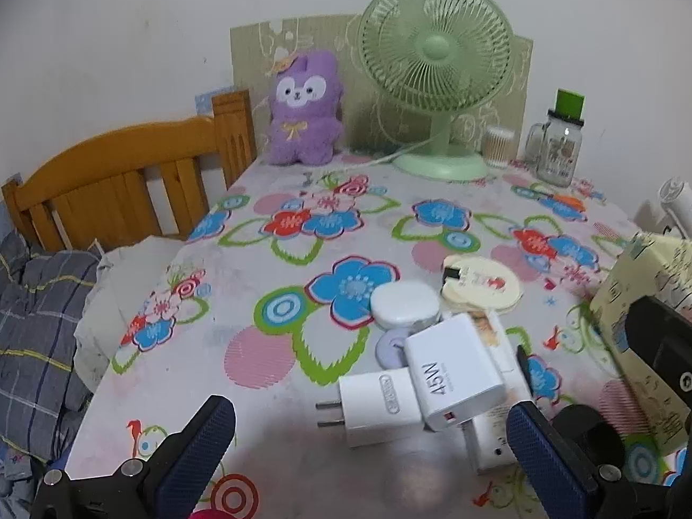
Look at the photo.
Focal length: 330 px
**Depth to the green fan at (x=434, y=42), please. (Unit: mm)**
308 mm

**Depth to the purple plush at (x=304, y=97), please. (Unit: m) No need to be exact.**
0.47 m

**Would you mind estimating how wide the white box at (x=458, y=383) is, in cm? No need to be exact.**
5 cm

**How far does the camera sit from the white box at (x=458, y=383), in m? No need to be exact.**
0.17 m

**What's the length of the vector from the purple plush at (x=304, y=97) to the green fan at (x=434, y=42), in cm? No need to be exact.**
25 cm

